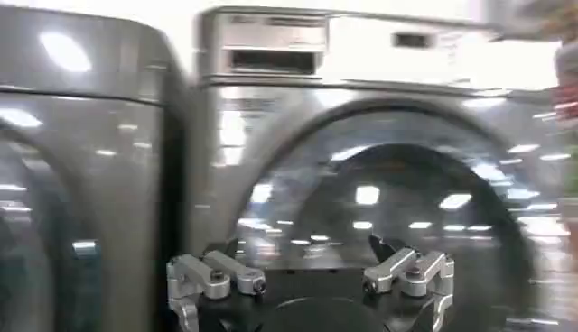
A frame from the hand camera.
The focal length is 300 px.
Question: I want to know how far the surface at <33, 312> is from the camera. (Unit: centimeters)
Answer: 44 centimeters

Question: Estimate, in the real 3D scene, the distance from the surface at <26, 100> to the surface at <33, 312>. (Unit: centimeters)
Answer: 31 centimeters

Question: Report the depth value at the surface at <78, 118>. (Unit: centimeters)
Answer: 46 centimeters

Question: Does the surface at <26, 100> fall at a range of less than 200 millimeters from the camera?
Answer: No

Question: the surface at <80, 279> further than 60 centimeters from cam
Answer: No

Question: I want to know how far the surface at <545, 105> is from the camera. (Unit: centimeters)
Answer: 53 centimeters

